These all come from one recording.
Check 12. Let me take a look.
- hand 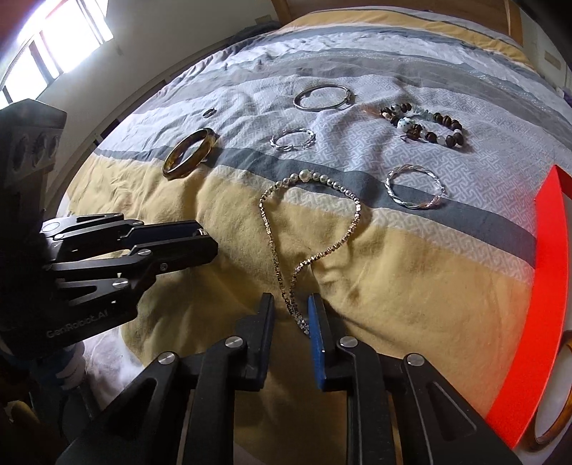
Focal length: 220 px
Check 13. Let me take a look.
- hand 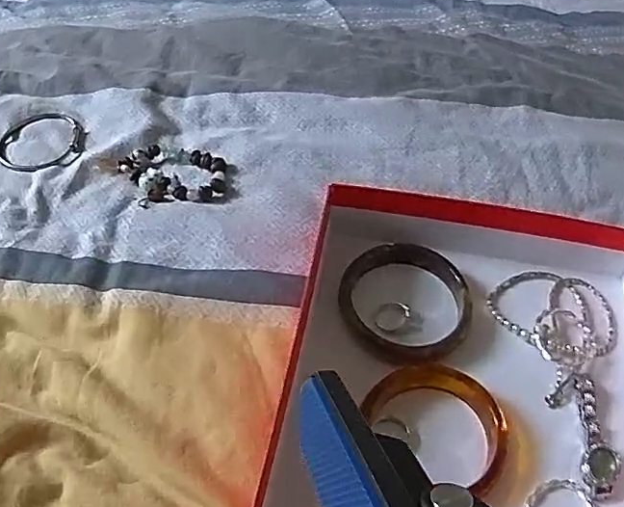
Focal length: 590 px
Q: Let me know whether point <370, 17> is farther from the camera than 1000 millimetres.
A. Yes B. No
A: B
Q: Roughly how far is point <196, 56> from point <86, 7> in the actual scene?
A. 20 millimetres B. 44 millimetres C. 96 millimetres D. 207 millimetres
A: D
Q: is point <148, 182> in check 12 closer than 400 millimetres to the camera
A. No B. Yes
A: B
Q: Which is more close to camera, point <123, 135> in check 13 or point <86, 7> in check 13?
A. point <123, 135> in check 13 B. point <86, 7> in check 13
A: A
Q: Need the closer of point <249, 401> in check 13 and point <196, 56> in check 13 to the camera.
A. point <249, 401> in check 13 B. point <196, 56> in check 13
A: A
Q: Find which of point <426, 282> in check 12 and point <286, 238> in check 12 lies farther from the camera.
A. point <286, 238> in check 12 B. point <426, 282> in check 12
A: A
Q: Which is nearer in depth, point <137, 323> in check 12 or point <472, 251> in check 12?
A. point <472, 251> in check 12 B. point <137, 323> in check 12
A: A
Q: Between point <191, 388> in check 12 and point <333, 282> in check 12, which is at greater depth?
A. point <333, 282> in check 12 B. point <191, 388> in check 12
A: A
